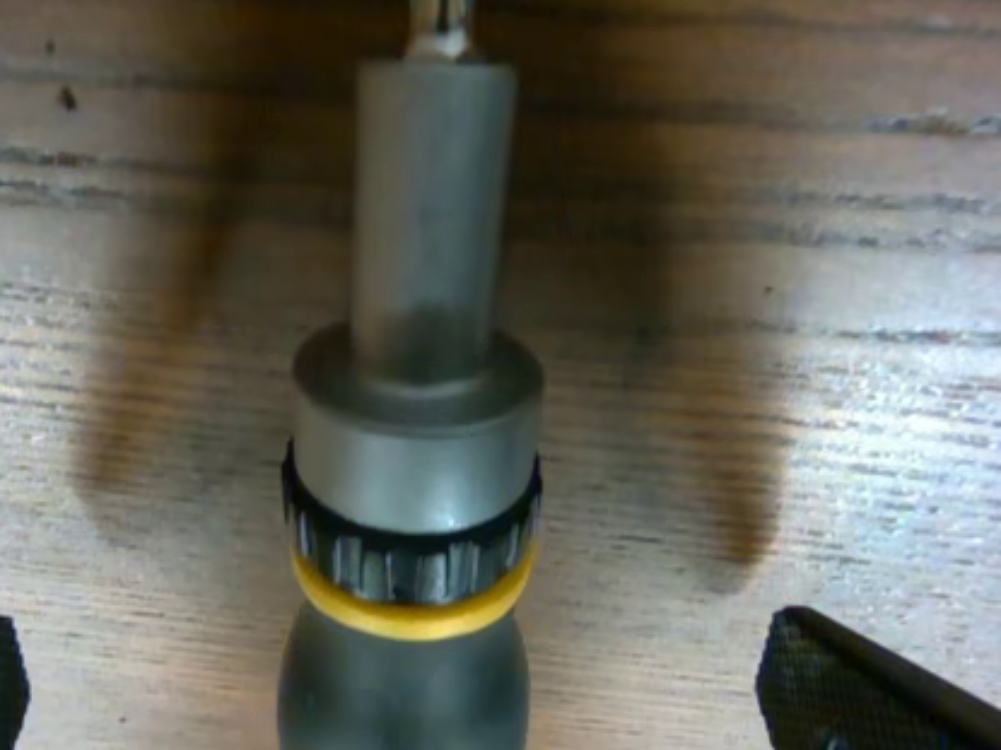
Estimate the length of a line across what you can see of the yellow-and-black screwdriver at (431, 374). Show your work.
Actual size ≈ 2.1 cm
Edge pixels: (295, 371), (541, 377)
Size in pixels = √((541 - 295)² + (377 - 371)²) = 246 px
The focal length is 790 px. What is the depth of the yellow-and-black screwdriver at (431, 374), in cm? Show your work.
Distance = focal length × actual size / size in pixels = 790 × 2.1 / 246 = 6.7 cm
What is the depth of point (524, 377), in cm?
6.7
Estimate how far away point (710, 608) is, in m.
0.10
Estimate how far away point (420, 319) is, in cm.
6.2
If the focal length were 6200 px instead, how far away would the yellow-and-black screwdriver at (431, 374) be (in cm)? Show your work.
Distance = focal length × actual size / size in pixels = 6200 × 2.1 / 246 = 52.9 cm
